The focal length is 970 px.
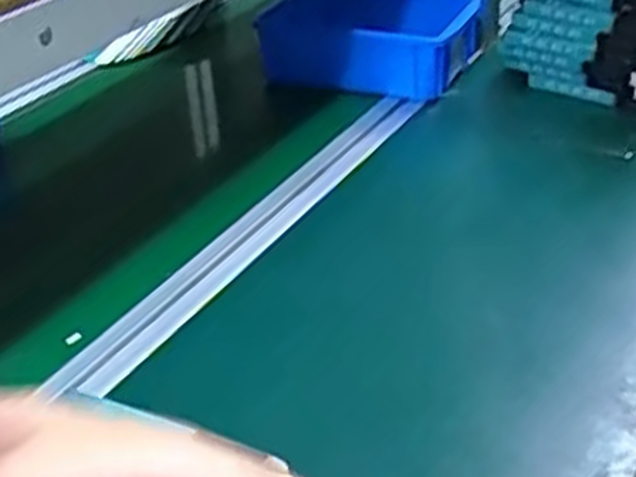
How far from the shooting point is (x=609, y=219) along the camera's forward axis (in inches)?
28.53

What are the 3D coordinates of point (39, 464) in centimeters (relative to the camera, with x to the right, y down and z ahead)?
(-9.9, 8.1, 34.3)

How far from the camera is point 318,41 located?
35.21 inches

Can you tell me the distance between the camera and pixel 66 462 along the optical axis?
344 mm

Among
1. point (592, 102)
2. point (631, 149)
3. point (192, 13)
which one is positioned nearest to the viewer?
point (631, 149)

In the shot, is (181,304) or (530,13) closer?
(181,304)

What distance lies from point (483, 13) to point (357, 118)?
20.1cm

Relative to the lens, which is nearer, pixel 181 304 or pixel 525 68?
pixel 181 304

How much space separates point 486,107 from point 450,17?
0.349 ft

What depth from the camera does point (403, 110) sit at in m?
0.889

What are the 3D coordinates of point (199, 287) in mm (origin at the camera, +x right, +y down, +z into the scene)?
(-86, 36, 708)

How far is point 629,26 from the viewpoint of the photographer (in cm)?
85.1

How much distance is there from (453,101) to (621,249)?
30.2 centimetres

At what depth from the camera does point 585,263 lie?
0.671 meters

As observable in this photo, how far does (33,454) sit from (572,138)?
0.631m

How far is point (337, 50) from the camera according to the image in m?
0.895

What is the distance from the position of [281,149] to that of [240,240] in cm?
19.4

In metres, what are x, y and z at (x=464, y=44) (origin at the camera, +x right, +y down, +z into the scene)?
(0.147, -0.193, 0.973)

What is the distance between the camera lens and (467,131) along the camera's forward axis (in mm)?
912

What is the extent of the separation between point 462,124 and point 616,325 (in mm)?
348

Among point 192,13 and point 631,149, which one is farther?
point 192,13

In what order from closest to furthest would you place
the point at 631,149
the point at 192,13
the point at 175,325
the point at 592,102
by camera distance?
the point at 175,325, the point at 631,149, the point at 592,102, the point at 192,13

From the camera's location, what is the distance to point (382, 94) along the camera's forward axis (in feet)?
3.009
